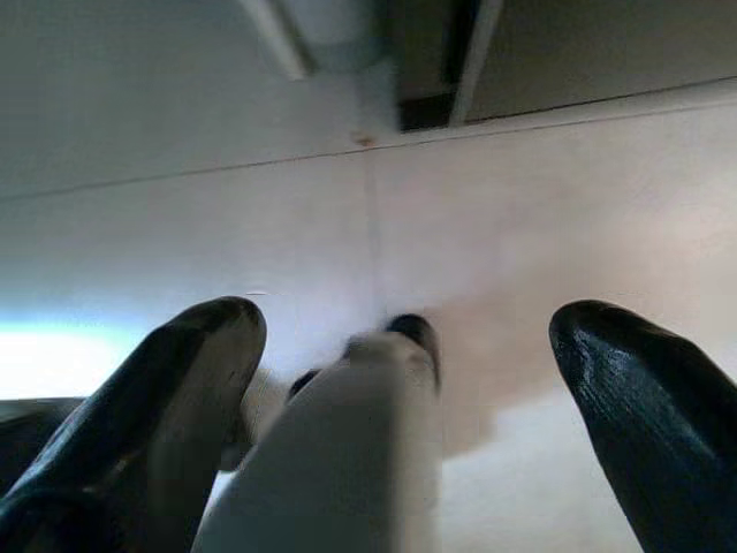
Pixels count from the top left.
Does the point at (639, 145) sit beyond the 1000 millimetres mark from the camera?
No.
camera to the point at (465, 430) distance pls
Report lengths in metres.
0.598 metres.
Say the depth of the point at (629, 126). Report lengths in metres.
0.572 metres.
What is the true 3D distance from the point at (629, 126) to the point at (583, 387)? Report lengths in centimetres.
59.4 centimetres.
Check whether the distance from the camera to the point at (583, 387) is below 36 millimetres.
No.
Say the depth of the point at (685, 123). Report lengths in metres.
0.569 metres.
